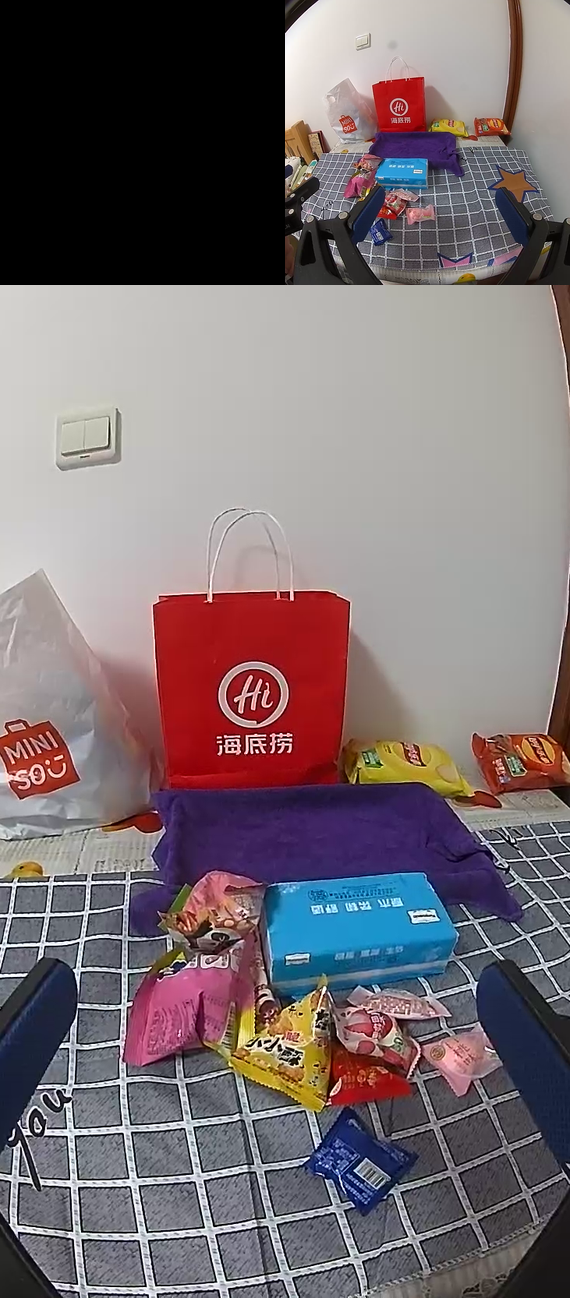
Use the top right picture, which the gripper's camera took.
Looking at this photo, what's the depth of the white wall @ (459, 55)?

It's roughly 555 millimetres from the lens.

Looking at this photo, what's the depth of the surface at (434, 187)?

It's roughly 394 millimetres from the lens.

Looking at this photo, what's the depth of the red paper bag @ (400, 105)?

It's roughly 580 millimetres from the lens.

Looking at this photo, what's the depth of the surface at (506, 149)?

It's roughly 532 millimetres from the lens.

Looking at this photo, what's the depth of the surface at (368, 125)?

It's roughly 619 millimetres from the lens.

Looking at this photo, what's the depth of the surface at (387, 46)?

It's roughly 534 millimetres from the lens.

